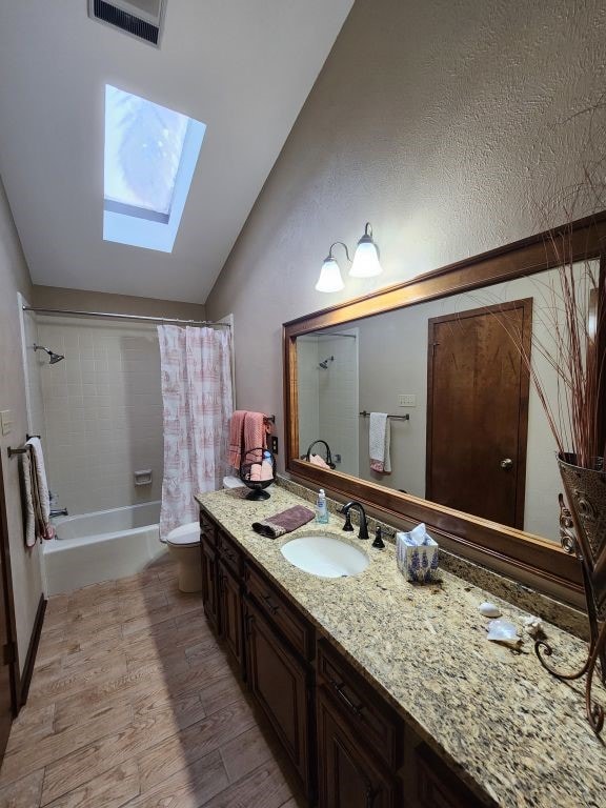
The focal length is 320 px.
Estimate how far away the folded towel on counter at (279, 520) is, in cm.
151.0
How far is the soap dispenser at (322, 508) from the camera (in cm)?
157.0
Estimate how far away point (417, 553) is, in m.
1.052
